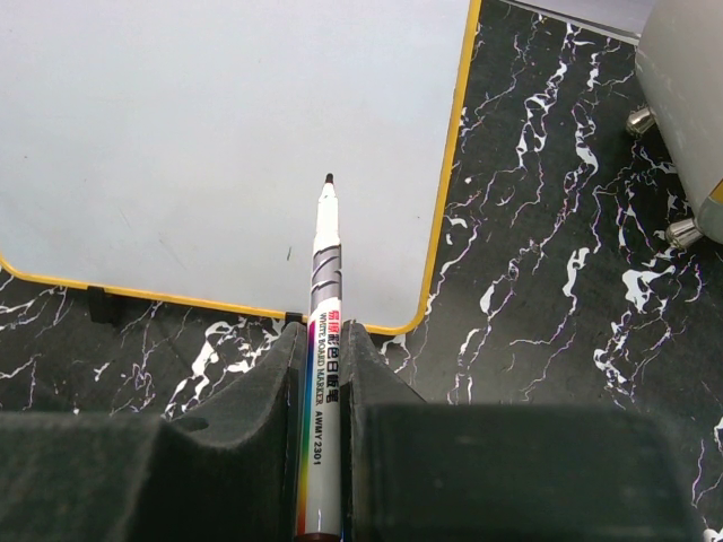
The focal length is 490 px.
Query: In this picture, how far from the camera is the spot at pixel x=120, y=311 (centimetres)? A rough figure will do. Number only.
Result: 41
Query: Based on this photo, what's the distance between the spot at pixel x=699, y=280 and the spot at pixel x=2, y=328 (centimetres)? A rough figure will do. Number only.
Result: 60
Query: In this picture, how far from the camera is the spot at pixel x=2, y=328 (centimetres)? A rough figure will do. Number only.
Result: 40
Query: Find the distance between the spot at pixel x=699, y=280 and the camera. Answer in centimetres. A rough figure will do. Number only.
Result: 42
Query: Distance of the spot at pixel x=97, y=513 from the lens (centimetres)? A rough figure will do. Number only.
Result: 3
